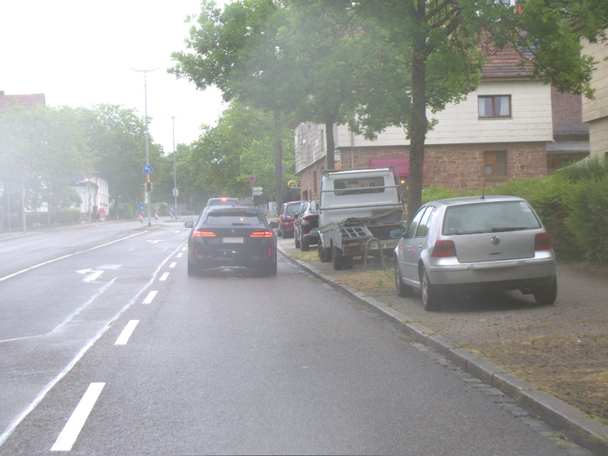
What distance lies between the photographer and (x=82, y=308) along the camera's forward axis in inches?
757

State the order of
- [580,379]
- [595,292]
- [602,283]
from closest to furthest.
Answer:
[580,379]
[595,292]
[602,283]

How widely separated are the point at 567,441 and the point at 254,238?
19.3 metres

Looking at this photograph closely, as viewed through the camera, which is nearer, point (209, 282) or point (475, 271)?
point (475, 271)

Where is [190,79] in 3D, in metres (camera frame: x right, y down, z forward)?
(-3.12, -4.07, 35.82)

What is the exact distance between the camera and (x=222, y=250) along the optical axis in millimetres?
26500

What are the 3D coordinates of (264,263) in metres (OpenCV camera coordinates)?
(-0.81, 0.73, 26.61)

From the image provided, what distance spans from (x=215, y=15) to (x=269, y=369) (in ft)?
76.5

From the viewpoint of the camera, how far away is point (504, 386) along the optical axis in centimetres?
1078

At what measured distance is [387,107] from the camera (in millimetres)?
33812

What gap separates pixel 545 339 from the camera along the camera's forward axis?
43.1 feet

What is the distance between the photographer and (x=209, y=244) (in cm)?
2657

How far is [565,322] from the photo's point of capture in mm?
14794

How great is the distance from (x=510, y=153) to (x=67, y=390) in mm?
50627

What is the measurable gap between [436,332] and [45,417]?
21.3 ft

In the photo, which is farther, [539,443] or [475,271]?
[475,271]

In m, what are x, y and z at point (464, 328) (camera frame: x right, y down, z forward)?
(1.82, 1.13, 14.80)

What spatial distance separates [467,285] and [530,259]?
85 cm

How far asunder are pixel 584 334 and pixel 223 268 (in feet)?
48.5

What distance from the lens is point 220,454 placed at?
792cm

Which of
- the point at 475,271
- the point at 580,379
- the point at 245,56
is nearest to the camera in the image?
the point at 580,379

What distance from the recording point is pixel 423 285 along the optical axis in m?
16.4

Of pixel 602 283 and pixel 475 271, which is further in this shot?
pixel 602 283
